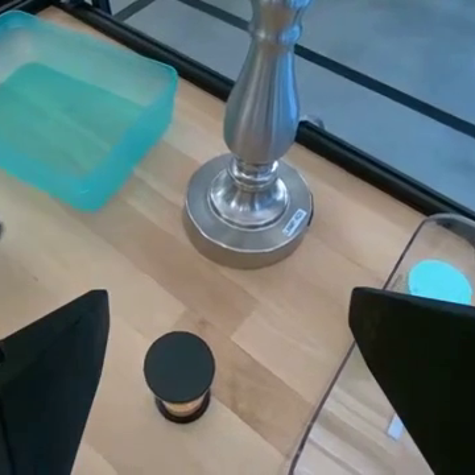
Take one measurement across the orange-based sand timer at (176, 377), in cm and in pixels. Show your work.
Actual span ≈ 4.4 cm
Edge pixels: (145, 377), (214, 377)
Span in the image = 214 - 145 = 69 px
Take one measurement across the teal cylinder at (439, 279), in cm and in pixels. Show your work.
Actual span ≈ 4.5 cm
Edge pixels: (406, 274), (470, 285)
Span in the image = sqrt((470 - 406)^2 + (285 - 274)^2) = 65 px
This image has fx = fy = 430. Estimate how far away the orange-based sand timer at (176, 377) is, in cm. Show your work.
Depth = focal length * actual span / span in the image = 430 * 4.4 / 69 = 27.4 cm
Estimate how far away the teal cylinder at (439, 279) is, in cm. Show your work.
Depth = focal length * actual span / span in the image = 430 * 4.5 / 65 = 29.8 cm
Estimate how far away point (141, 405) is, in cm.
35.9
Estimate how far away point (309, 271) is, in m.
0.423
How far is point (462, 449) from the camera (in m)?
0.071
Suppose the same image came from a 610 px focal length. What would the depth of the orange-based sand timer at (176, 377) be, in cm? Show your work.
Depth = focal length * actual span / span in the image = 610 * 4.4 / 69 = 38.9 cm
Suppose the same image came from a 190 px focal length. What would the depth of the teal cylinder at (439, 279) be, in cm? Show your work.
Depth = focal length * actual span / span in the image = 190 * 4.5 / 65 = 13.2 cm
